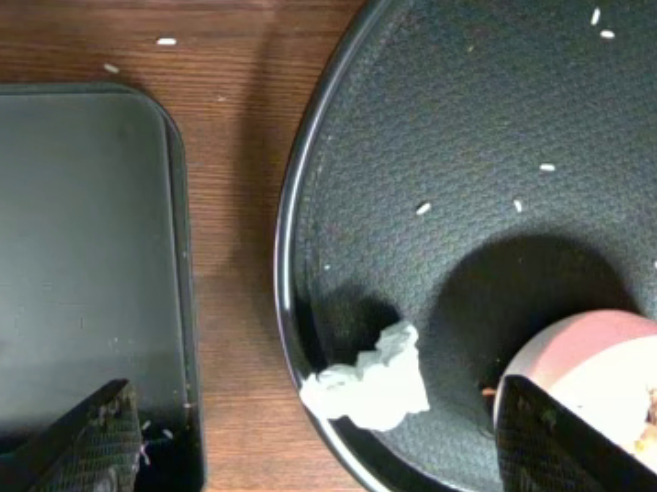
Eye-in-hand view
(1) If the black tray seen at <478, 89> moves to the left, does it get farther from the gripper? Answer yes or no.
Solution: no
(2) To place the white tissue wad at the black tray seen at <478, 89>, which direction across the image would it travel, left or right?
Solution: right
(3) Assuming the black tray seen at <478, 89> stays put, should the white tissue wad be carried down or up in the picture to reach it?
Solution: up
